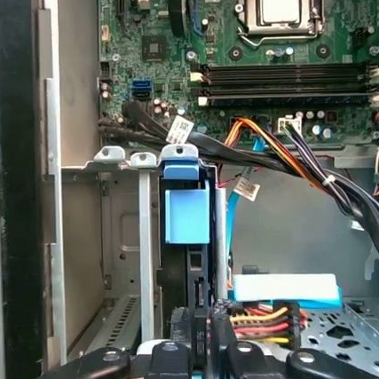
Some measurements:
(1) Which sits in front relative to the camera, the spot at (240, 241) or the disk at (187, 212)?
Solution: The disk at (187, 212).
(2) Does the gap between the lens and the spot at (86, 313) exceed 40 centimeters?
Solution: No.
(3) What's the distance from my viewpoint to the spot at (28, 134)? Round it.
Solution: About 15 centimeters.
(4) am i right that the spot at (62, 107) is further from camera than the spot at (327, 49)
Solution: No.
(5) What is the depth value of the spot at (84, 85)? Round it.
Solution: About 27 centimeters.
